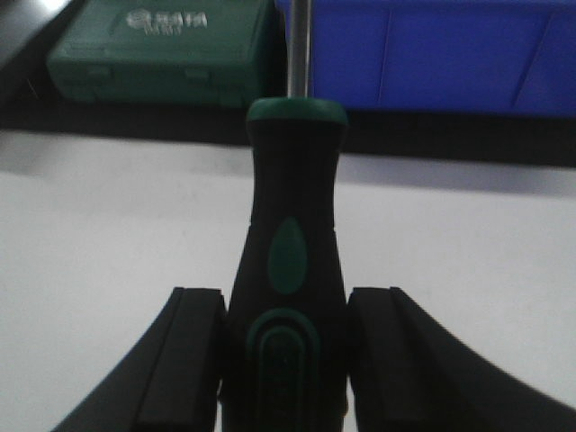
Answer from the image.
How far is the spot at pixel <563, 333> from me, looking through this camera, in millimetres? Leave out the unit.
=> 488
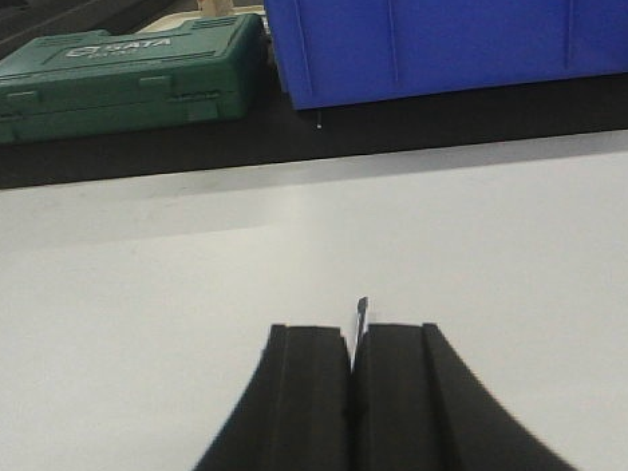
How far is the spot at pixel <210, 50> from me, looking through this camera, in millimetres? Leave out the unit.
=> 797
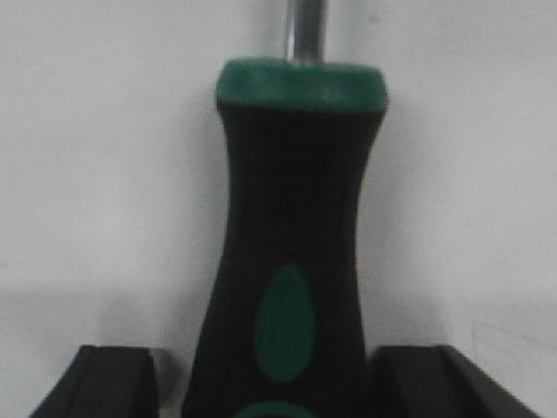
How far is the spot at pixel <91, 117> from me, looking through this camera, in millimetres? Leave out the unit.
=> 111
